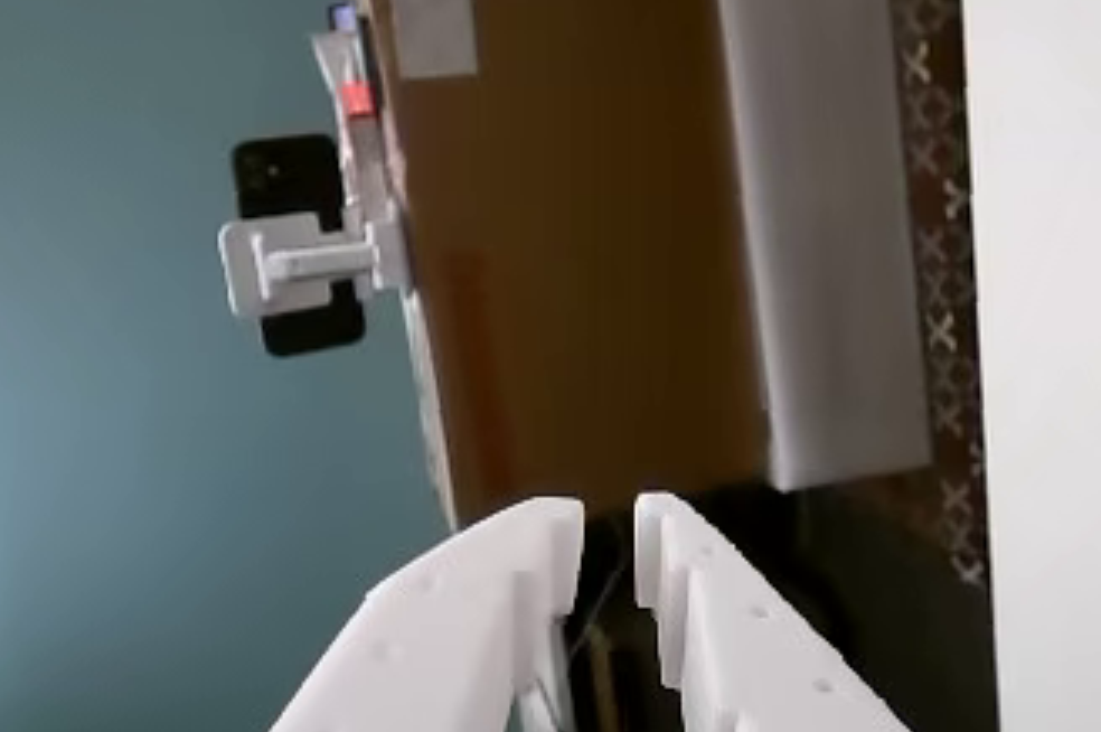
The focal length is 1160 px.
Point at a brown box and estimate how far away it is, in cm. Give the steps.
Position in the image: (552, 62)
Endpoints: (408, 228), (732, 189)
Span in the image = √((732 − 408)² + (228 − 189)²) = 326 px
Actual span ≈ 25.0 cm
Distance from the camera = focal length × actual span / span in the image = 1160 × 25.0 / 326 = 89.0 cm
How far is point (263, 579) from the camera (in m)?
2.619
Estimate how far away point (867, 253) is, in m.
0.927
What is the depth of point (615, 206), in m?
0.884
